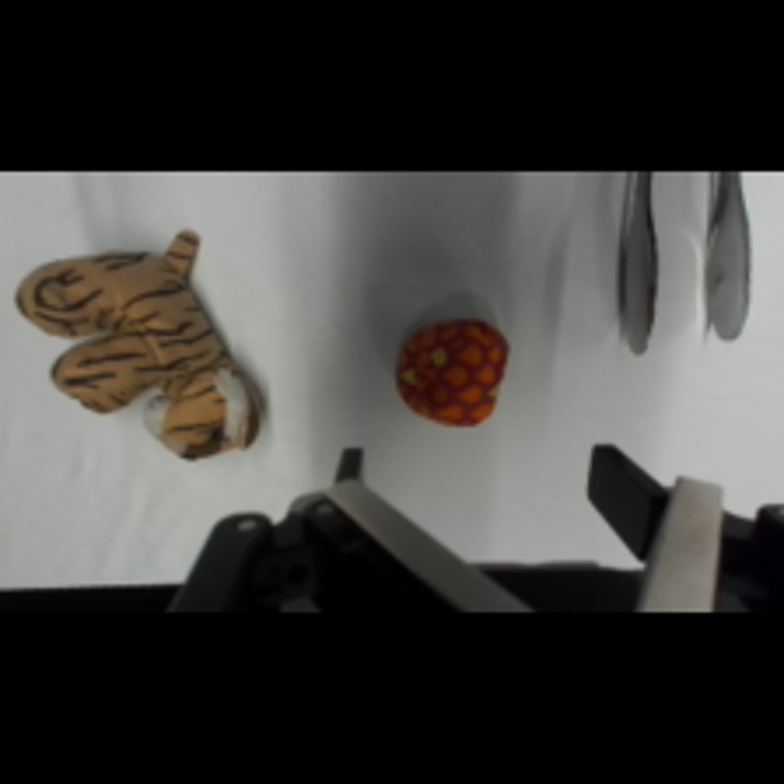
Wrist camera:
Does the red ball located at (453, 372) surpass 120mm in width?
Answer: No.
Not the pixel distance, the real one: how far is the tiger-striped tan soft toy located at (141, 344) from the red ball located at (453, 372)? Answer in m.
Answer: 0.166
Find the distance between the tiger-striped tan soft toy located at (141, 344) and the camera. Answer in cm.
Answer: 21.9
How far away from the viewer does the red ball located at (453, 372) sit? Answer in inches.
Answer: 9.5
